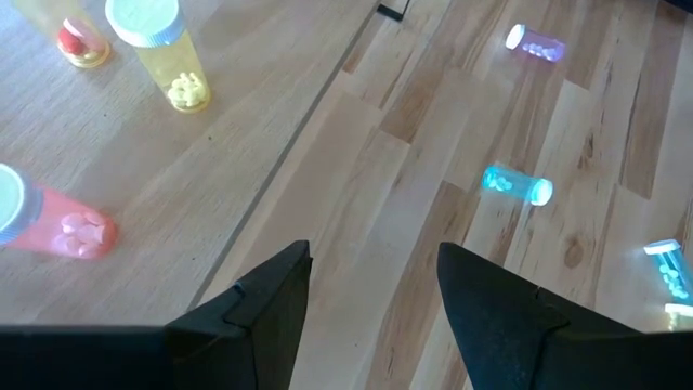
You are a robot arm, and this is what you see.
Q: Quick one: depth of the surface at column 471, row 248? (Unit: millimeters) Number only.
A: 342
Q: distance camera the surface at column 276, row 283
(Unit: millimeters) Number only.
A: 75
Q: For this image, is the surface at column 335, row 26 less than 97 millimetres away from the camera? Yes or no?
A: No
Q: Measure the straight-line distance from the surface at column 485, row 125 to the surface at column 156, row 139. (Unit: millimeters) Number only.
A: 326
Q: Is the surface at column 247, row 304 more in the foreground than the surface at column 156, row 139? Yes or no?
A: Yes
